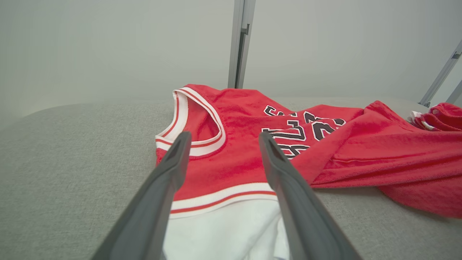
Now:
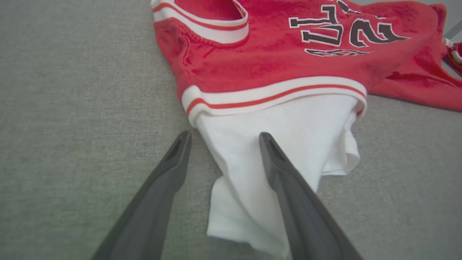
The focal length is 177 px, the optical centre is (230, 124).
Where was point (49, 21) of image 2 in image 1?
[114, 148]
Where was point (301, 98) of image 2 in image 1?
hidden
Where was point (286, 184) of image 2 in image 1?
on the gripper
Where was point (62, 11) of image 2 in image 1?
[122, 139]
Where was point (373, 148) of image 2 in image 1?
[356, 227]
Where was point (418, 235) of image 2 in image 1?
out of view
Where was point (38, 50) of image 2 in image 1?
[110, 173]
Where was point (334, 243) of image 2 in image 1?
on the gripper
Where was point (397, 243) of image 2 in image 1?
out of view
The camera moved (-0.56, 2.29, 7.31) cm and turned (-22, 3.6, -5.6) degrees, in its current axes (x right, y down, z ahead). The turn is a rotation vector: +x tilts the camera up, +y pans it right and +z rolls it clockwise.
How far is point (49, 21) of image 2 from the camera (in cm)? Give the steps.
Match in image 1: (114, 148)
Lens distortion: too large to triangulate
Depth ≈ 15.5 cm
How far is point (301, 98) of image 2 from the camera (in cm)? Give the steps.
Match in image 1: hidden, so can't triangulate
Depth ≈ 12.3 cm
